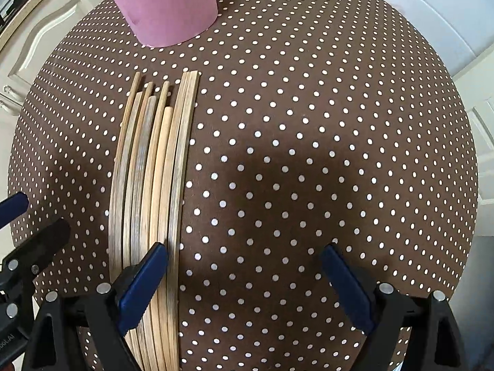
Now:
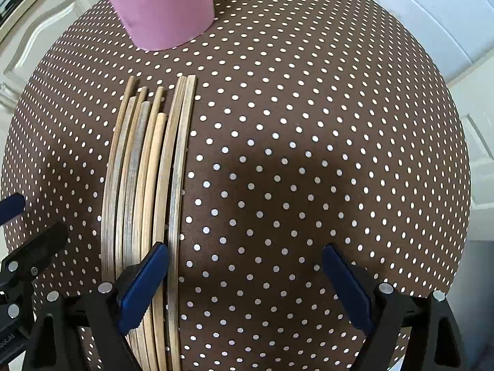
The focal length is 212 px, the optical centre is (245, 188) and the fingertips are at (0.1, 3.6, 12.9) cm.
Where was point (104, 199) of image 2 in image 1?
[111, 193]
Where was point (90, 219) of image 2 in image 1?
[98, 214]
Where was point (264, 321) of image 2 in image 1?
[264, 329]
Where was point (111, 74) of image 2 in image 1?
[117, 71]
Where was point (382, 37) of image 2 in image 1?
[385, 35]
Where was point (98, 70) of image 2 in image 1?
[104, 68]
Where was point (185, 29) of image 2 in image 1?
[190, 25]
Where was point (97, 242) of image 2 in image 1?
[104, 236]
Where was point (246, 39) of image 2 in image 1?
[250, 33]
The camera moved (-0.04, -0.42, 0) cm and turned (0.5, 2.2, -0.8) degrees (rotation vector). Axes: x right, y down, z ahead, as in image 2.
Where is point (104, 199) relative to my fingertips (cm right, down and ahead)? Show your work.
In image 1: (111, 193)
Lens distortion: too large to triangulate
Depth ≈ 11.8 cm
Right of the camera ≈ -9.3 cm
Down from the camera ≈ 0.7 cm
From the fingertips = (right, down, depth) - fingertips = (-9.3, 0.7, 11.8) - (0.1, 3.6, 12.9) = (-9.4, -2.9, -1.1) cm
Between the fingers? no
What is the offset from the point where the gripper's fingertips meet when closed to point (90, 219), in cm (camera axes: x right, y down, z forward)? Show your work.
In image 1: (98, 214)
Lens distortion: too large to triangulate
Depth ≈ 12.0 cm
Right of the camera ≈ -11.0 cm
Down from the camera ≈ 2.2 cm
From the fingertips = (right, down, depth) - fingertips = (-11.0, 2.2, 12.0) - (0.1, 3.6, 12.9) = (-11.1, -1.4, -0.9) cm
Between the fingers? no
